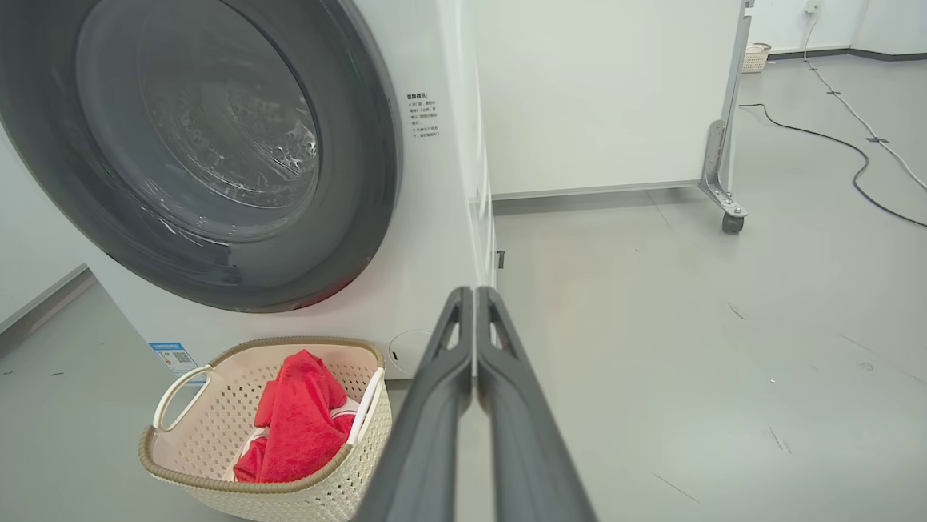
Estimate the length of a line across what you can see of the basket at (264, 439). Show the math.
Real size ≈ 24.4 cm
Endpoints: (263, 521), (267, 339)
Size in pixels = √((267 - 263)² + (521 - 339)²) = 182 px
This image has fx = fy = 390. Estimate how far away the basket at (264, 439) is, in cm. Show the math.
Distance = focal length · real size / size in pixels = 390 · 24.4 / 182 = 52.3 cm
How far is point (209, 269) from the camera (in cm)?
49.6
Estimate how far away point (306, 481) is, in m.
0.421
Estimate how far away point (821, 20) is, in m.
2.076
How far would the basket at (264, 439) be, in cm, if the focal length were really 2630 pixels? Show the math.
Distance = focal length · real size / size in pixels = 2630 · 24.4 / 182 = 352.6 cm
